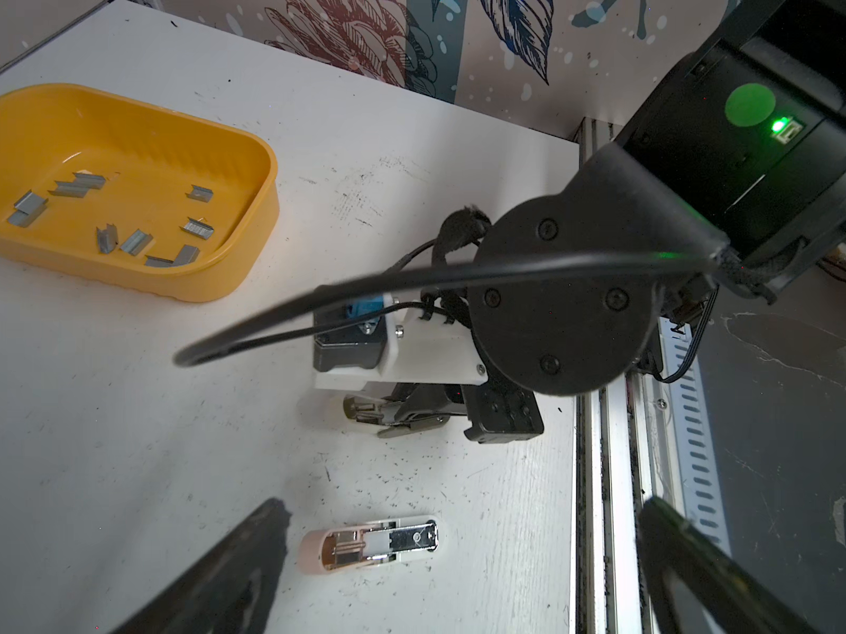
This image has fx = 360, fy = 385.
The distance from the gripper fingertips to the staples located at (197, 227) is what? 39.4 cm.
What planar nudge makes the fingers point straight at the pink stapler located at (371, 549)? Correction is 6.1 cm to the left and 16.6 cm down.
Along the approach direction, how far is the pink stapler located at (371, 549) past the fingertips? 9.3 cm.
